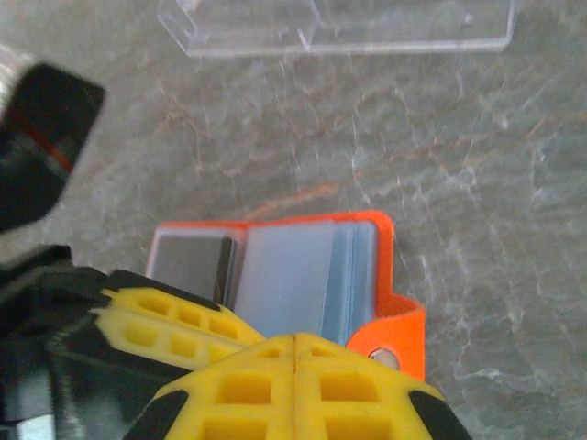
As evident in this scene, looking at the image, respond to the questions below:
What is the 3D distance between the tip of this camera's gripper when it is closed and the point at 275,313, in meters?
0.05

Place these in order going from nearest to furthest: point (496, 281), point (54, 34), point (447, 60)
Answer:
point (496, 281), point (447, 60), point (54, 34)

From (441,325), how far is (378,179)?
66mm

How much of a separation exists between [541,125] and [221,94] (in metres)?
0.17

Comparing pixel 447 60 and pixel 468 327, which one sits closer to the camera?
pixel 468 327

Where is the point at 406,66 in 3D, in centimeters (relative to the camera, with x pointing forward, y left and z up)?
(16.9, -5.2, 7.2)

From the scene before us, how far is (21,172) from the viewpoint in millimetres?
86

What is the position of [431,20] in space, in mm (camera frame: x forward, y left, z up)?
(169, -64, 93)

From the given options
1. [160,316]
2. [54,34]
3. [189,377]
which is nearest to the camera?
[189,377]

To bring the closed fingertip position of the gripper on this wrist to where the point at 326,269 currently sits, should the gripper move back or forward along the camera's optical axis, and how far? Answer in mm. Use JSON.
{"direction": "forward", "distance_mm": 44}

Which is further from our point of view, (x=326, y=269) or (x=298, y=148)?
(x=298, y=148)

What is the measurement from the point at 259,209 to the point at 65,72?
4.45 inches

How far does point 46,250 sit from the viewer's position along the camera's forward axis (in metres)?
0.14

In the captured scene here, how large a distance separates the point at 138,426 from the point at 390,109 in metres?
0.15

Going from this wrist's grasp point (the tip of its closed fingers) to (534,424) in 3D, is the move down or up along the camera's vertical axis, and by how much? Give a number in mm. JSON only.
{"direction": "down", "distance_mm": 32}

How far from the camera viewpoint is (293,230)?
15.2cm

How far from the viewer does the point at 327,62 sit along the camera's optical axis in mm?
191

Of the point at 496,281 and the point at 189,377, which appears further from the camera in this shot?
the point at 496,281

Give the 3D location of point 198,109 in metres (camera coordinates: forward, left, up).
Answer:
(0.229, 0.063, 0.069)

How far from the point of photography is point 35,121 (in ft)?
0.27

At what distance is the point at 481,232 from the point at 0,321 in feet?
0.50

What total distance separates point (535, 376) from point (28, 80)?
0.16 metres

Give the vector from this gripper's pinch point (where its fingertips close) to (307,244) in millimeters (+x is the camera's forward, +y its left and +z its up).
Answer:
(52, -4, 24)

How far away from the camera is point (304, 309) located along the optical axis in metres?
0.14

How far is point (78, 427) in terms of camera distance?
0.261 feet

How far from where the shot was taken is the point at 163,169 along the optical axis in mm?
229

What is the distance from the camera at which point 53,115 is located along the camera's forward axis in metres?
0.09
